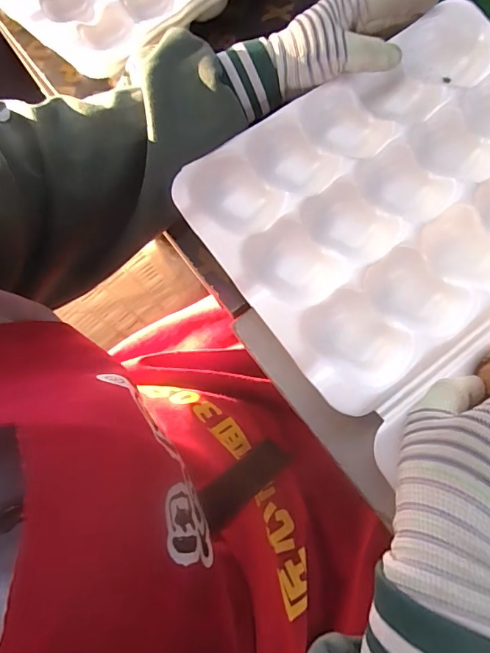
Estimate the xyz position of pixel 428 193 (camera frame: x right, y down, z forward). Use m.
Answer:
(0.139, -0.101, 0.312)

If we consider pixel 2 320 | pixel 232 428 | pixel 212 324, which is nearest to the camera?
pixel 2 320

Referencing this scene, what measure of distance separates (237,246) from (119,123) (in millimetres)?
123

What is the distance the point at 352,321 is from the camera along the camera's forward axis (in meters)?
0.293

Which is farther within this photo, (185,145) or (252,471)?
(252,471)

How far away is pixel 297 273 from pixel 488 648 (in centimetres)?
21.3

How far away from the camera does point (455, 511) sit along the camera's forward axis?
18.4cm

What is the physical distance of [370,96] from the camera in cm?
34.1

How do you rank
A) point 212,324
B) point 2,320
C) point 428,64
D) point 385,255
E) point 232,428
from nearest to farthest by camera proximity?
point 2,320 → point 385,255 → point 428,64 → point 232,428 → point 212,324

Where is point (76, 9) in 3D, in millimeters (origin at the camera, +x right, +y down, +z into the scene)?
(-160, -303, 386)

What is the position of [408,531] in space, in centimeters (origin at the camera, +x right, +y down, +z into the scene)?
(7.1, 8.7, 19.3)

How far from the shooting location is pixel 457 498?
18.6 centimetres

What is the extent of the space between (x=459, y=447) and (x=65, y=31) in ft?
1.437

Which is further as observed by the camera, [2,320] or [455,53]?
[455,53]

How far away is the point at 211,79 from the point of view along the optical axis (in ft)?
0.941

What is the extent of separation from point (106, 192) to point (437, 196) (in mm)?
242

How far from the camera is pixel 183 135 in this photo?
11.99 inches

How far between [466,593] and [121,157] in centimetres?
31.1

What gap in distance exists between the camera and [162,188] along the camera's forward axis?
0.307m

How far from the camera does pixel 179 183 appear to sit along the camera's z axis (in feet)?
1.009

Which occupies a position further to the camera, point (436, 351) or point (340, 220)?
point (340, 220)

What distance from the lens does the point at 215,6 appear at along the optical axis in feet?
1.245

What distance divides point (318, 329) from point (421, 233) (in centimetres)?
10.4
